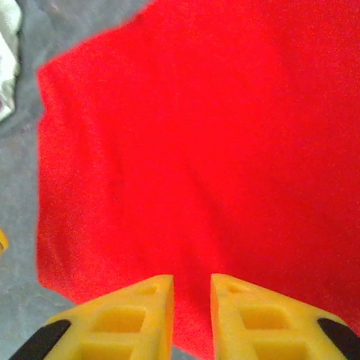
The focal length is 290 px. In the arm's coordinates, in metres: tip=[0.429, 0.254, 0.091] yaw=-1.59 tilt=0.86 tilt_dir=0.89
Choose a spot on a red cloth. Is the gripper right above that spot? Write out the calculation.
Red cloth: pixel (248, 150)
Where the gripper would land: (282, 253)
Offset right in the image ~ -0.017 m
Offset up in the image ~ 0.052 m
Image right, in the arm's axes = (cos(yaw), sin(yaw)) = (cos(-1.59), sin(-1.59)) = (-0.019, -1.000)
Image up, in the arm's axes = (-sin(yaw), cos(yaw)) = (1.000, -0.019)
Move = offset right * image right + offset up * image up = -0.017 * (-0.019, -1.000) + 0.052 * (1.000, -0.019) = (0.052, 0.016) m
New position = tip + move = (0.429, 0.254) + (0.052, 0.016) = (0.481, 0.270) m
Length of the move = sqrt(0.052**2 + 0.016**2) = 0.054 m
Lined up (within 0.02 m)? 0.054 >= 0.02, so no
